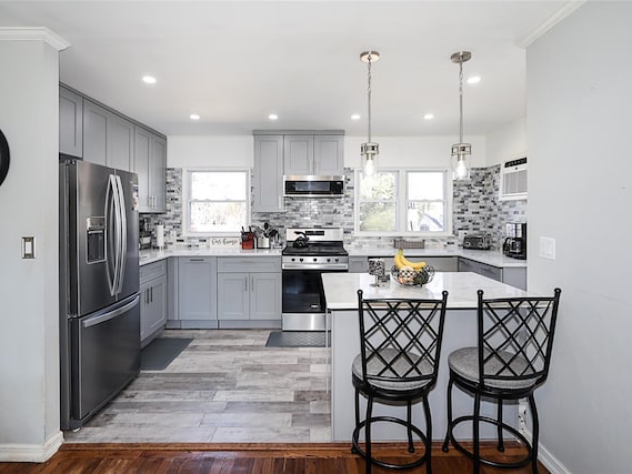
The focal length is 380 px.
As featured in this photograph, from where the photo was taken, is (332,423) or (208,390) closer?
(332,423)

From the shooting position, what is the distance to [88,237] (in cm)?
239

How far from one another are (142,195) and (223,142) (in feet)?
4.13

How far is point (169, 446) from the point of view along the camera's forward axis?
222 cm

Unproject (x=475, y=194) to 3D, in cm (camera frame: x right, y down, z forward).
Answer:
(212, -56, 504)

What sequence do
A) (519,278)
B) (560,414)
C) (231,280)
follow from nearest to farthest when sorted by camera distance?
(560,414) → (519,278) → (231,280)

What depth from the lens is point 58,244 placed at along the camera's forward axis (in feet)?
7.42

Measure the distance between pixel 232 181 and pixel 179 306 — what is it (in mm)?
1764

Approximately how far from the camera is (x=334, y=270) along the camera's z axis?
437 cm

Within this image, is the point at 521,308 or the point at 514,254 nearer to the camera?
the point at 521,308

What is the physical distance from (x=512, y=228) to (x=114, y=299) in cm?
388

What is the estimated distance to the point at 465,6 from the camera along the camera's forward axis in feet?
6.29

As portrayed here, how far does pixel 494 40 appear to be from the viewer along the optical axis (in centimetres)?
230

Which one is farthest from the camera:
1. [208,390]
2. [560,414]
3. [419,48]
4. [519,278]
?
[519,278]

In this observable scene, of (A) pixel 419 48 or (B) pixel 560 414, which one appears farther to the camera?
(A) pixel 419 48

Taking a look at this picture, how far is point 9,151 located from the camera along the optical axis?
214 centimetres

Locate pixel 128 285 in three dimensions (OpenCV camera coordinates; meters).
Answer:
(-1.42, 0.37, 2.88)

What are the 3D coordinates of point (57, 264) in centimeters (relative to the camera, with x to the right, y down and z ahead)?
(-154, 17, 226)

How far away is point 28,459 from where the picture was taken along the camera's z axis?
211cm

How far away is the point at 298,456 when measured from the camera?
2131 mm

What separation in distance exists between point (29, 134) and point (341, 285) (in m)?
2.03

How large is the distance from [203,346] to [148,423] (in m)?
1.43

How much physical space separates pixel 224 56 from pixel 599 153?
7.28 ft
